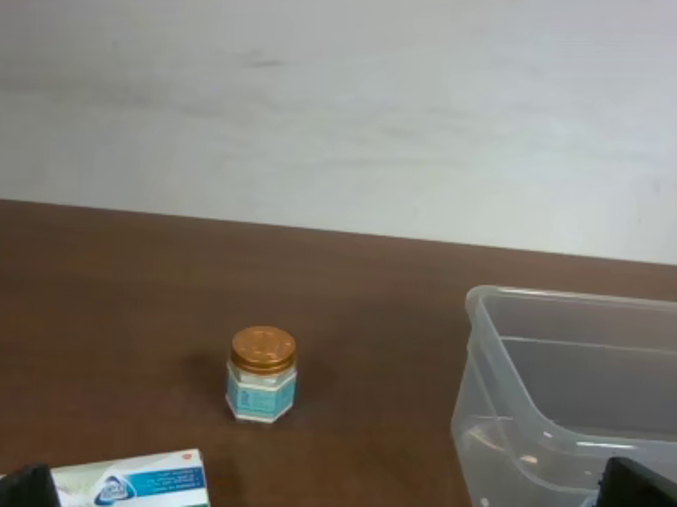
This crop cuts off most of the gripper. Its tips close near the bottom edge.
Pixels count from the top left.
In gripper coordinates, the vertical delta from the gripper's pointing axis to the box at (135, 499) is 0.129 m down.
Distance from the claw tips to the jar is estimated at 0.248 m.
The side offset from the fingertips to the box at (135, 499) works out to 0.093 m to the left.
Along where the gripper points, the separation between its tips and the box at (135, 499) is 0.121 m.
